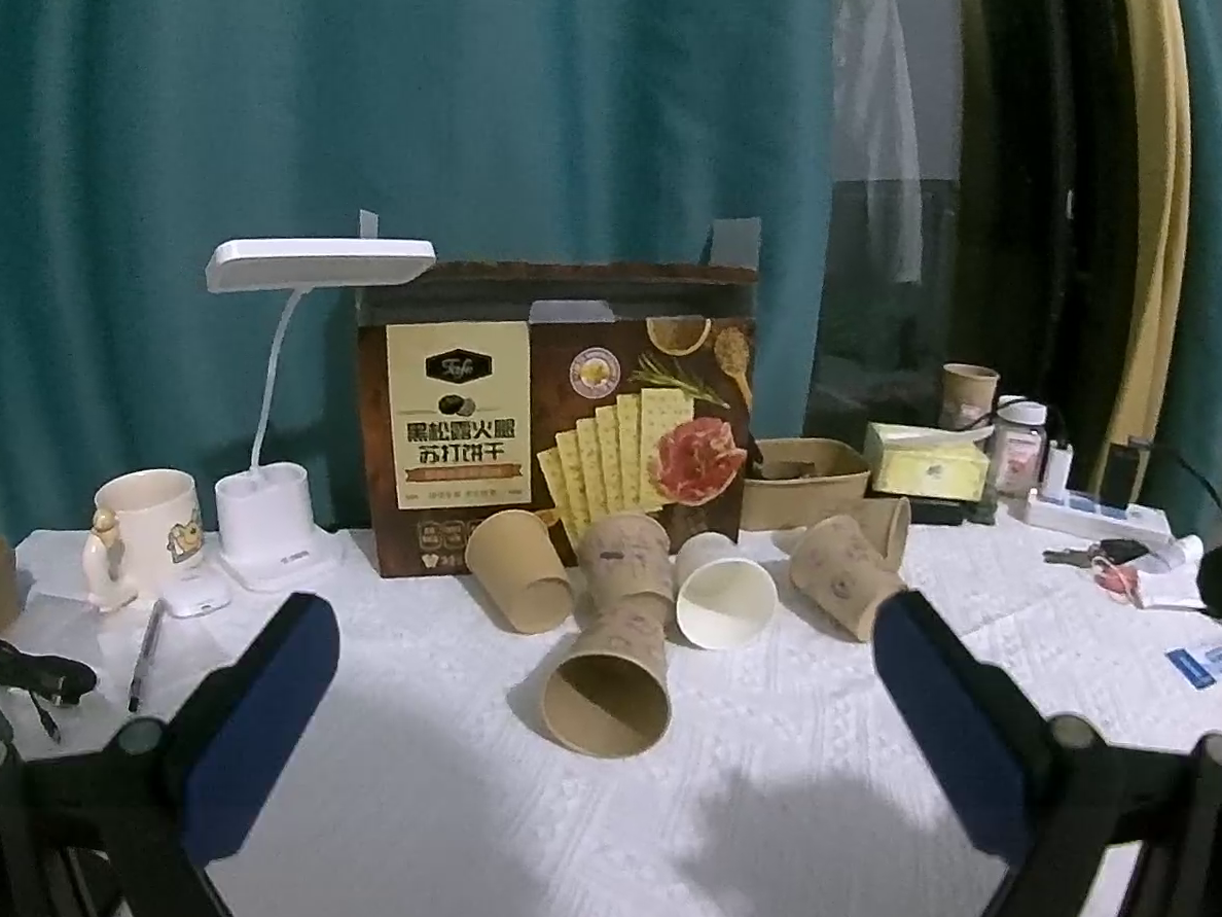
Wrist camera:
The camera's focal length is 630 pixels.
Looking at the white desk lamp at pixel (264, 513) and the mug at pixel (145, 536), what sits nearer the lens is the mug.
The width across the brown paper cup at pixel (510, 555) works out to six centimetres.
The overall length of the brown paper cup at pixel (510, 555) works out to ten centimetres.
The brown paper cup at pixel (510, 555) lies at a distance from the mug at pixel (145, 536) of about thirty centimetres.
